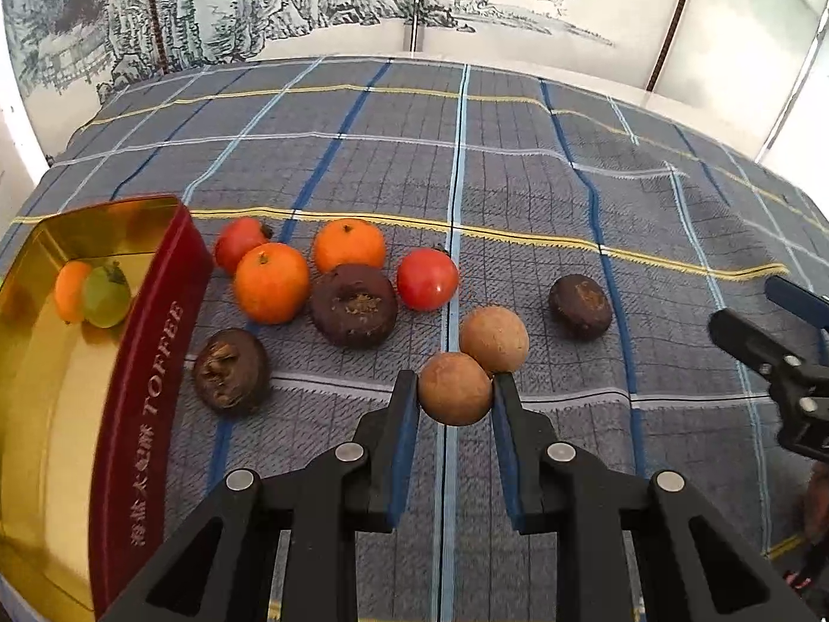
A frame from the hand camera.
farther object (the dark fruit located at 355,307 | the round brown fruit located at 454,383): dark fruit
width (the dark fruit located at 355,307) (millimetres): 40
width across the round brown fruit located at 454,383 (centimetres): 2.2
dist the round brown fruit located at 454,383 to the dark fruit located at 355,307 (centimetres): 7.2
